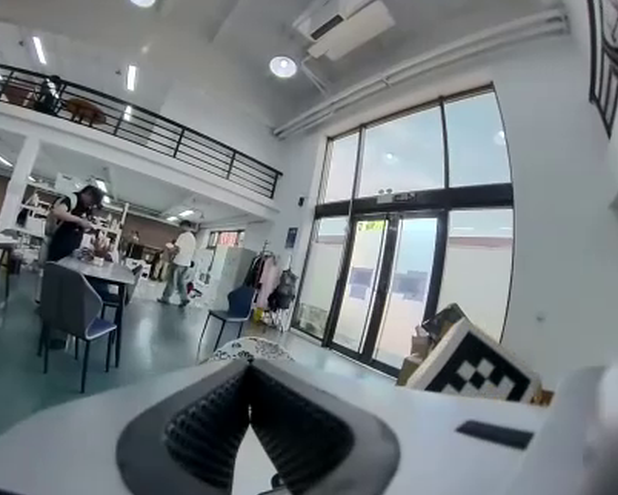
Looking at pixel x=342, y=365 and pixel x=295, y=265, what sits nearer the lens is pixel x=342, y=365.
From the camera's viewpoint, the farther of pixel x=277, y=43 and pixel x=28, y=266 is pixel x=277, y=43.
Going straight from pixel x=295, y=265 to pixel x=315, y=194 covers 1.6m.
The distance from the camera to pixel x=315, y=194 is 5.1m.
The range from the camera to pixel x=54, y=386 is 0.7m.
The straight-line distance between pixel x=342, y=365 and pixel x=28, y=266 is 5.7m.
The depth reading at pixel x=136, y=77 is 3.6m.
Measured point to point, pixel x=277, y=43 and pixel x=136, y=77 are 3.3m apart.
